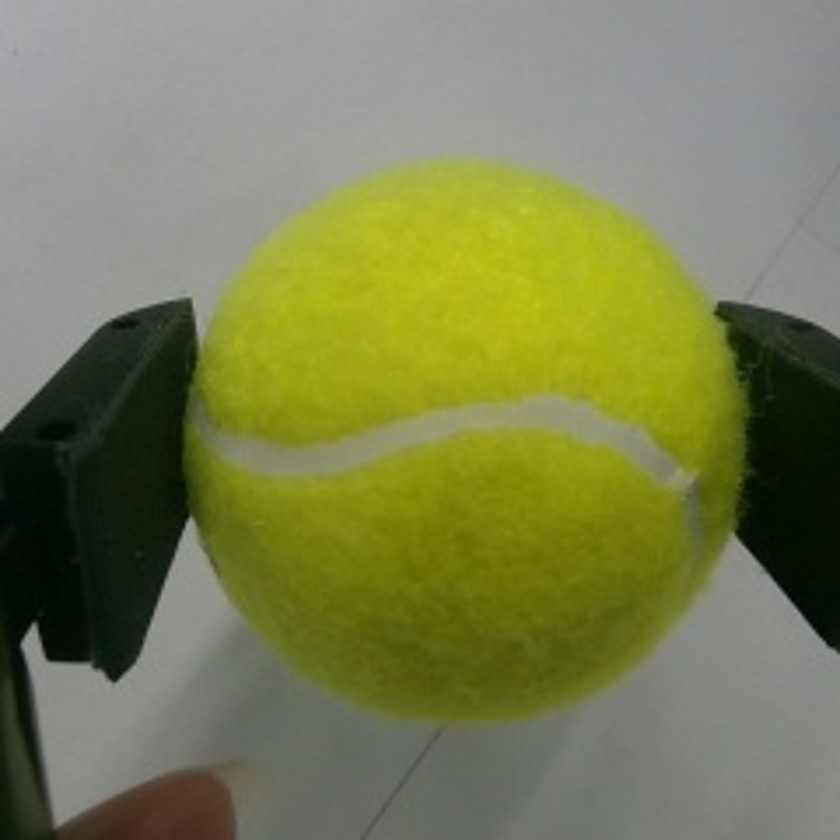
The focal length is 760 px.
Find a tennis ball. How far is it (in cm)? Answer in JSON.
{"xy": [467, 411], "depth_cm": 7.8}
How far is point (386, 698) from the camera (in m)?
0.09
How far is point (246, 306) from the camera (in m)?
0.09
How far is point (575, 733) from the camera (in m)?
0.16
